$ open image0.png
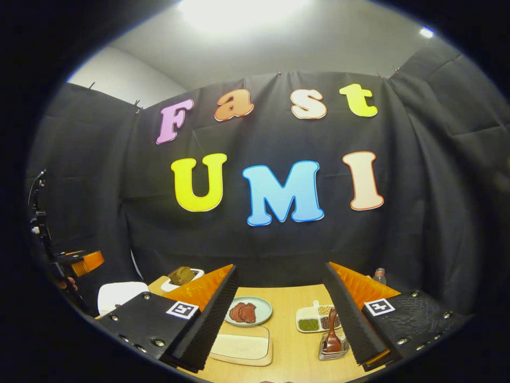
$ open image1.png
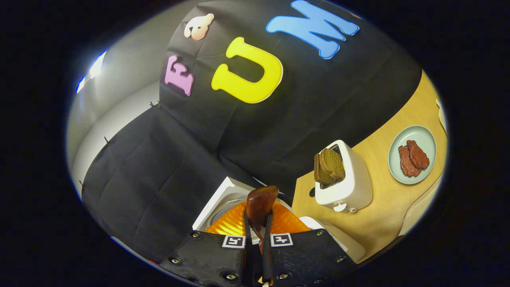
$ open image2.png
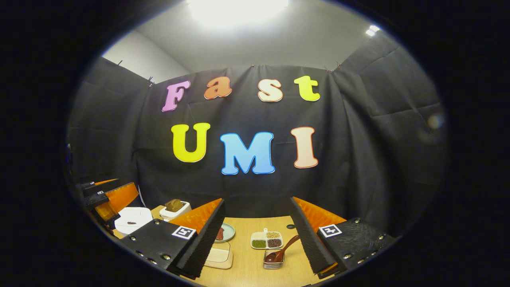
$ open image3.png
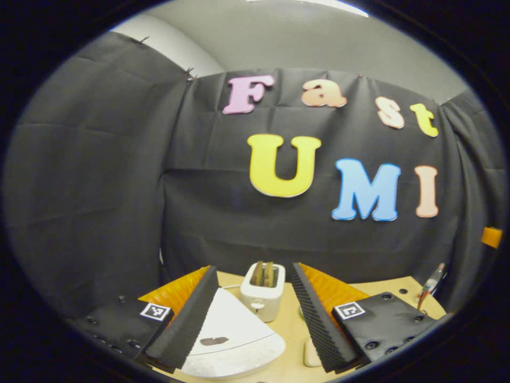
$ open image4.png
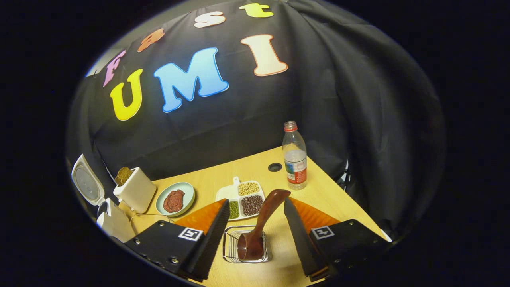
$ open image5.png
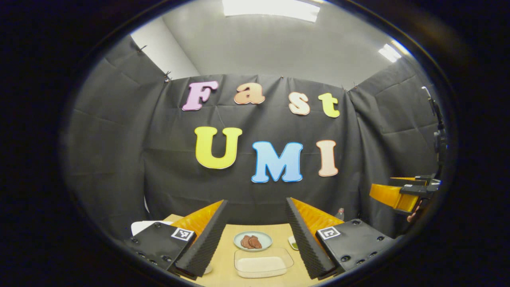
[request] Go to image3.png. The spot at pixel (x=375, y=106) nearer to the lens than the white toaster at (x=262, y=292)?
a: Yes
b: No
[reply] b
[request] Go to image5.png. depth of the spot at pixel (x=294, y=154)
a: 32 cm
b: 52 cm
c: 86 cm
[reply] c
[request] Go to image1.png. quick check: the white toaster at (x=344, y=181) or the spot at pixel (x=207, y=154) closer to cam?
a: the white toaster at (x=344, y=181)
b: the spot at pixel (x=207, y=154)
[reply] a
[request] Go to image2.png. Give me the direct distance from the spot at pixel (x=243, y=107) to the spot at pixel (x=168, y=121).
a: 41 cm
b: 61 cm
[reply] b
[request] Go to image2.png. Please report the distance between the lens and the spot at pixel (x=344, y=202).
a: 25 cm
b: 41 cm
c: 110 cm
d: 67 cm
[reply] d
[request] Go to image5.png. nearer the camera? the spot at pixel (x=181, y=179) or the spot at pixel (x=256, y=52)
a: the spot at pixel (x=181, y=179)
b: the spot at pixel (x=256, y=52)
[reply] a
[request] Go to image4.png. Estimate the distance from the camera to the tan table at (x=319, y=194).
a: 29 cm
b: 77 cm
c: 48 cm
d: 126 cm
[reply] a
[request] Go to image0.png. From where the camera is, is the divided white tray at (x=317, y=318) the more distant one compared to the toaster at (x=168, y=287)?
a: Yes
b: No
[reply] b
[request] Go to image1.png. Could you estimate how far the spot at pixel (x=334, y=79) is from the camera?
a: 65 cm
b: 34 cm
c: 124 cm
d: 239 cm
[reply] b
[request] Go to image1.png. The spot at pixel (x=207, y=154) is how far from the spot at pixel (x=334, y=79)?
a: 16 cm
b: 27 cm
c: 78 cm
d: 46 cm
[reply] c
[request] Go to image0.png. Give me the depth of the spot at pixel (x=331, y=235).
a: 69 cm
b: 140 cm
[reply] a
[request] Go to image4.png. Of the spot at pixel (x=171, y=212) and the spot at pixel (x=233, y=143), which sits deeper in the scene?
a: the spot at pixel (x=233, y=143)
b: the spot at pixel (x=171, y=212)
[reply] a
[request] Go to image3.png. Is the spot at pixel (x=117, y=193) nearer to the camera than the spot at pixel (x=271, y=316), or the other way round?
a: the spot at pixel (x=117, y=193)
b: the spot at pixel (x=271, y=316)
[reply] b
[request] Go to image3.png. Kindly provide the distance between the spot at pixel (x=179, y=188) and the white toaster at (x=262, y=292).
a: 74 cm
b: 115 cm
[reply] a
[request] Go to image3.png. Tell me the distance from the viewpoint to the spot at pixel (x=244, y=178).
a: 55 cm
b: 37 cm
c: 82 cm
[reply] c
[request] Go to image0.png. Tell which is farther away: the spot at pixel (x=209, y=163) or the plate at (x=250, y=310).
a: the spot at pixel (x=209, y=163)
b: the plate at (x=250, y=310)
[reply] a
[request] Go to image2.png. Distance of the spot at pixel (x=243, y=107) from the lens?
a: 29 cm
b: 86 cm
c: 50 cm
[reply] b
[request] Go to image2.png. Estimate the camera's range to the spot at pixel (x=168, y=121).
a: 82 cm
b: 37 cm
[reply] a
